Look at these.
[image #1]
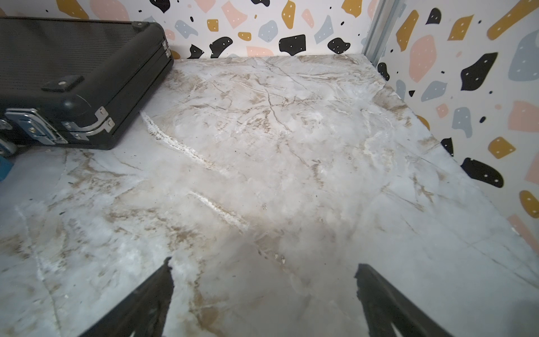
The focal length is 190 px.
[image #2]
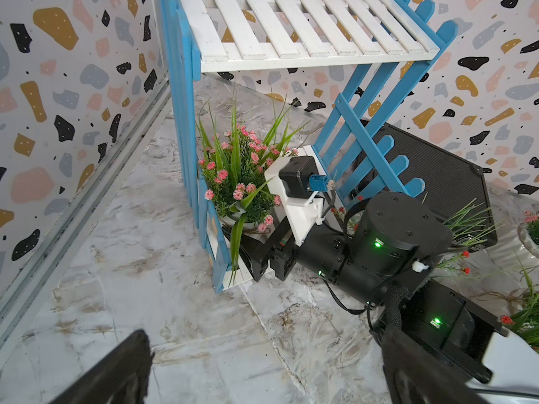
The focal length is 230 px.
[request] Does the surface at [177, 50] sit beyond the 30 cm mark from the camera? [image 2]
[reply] No.
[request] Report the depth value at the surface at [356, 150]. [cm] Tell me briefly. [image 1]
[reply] That's 22.4 cm.
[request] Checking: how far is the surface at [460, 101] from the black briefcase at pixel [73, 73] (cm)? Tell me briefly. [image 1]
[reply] They're about 47.7 cm apart.
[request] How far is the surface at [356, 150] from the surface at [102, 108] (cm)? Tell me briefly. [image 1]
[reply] Close to 28.3 cm.
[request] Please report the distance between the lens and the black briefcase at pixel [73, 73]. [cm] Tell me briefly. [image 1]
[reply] 19.9 cm from the camera.
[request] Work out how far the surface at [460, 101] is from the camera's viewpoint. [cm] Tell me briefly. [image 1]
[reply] The surface at [460, 101] sits about 26.0 cm away.
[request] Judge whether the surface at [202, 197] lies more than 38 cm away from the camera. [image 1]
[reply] No.
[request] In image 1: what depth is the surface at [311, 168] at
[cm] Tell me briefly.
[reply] The surface at [311, 168] sits about 20.6 cm away.
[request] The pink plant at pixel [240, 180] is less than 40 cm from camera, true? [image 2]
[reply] Yes.
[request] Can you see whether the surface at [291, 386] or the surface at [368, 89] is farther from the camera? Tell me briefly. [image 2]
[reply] the surface at [368, 89]
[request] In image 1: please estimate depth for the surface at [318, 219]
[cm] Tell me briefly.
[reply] Close to 17.3 cm.
